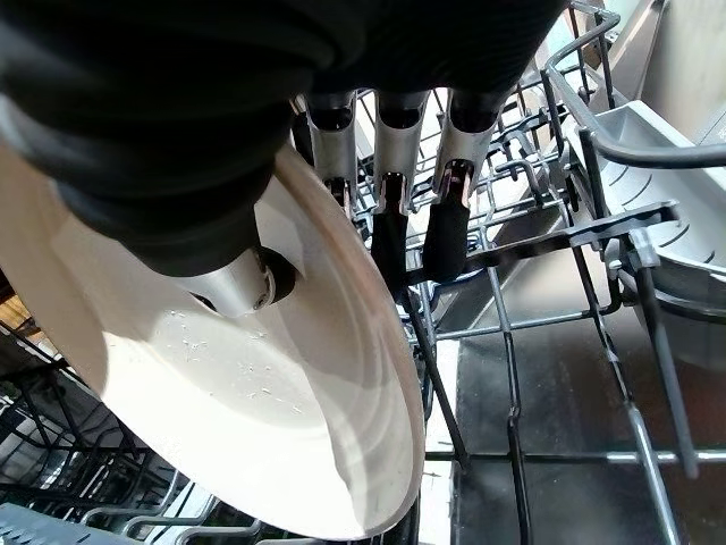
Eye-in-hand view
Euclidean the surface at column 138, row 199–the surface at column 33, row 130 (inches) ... 0.6
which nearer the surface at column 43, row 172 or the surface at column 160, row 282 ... surface at column 43, row 172
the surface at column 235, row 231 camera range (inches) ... 2.9
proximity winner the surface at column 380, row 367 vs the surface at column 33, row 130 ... surface at column 33, row 130
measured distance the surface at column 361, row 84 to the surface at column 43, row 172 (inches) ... 2.3
